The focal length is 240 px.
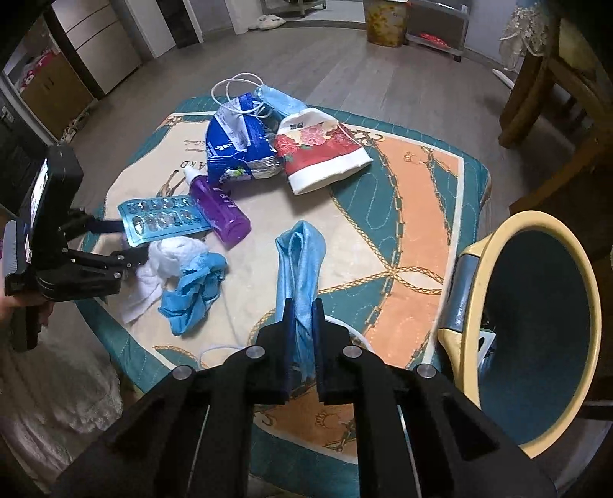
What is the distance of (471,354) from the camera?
0.13 m

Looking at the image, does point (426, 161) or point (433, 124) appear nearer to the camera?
point (426, 161)

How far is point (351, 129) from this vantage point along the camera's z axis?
0.838 ft

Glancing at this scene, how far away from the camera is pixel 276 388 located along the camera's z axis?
0.07 m

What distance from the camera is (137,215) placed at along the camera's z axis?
180mm

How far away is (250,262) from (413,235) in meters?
0.15

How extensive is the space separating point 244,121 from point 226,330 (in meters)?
0.20

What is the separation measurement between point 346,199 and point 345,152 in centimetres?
4.6

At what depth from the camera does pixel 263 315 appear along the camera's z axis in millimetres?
191

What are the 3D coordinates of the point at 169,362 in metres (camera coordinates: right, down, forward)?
(-0.130, 0.107, 0.182)

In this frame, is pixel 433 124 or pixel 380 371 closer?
pixel 380 371

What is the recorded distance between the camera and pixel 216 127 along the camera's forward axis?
236 mm

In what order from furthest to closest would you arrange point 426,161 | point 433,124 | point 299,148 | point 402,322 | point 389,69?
point 389,69
point 433,124
point 426,161
point 299,148
point 402,322

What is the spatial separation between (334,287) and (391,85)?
820 millimetres

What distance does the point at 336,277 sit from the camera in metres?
0.20

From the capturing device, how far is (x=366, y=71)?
0.70 metres

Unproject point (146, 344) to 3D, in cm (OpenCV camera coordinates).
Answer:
(-16.3, 9.8, 19.0)

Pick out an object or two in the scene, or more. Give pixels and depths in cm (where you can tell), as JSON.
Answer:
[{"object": "yellow-rimmed bin", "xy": [536, 226]}, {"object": "red flowered pouch", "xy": [326, 153], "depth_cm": 20.4}, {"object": "light blue face mask", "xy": [300, 264]}]
